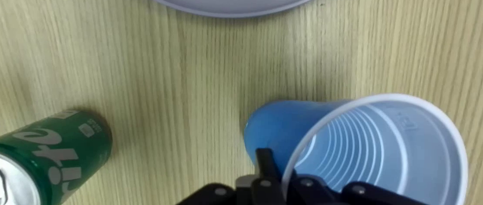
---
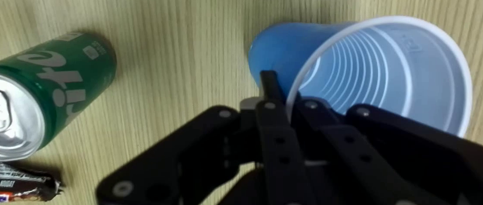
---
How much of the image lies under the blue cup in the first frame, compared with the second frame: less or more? less
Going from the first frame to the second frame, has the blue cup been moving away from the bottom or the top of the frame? the bottom
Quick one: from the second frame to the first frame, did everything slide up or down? down
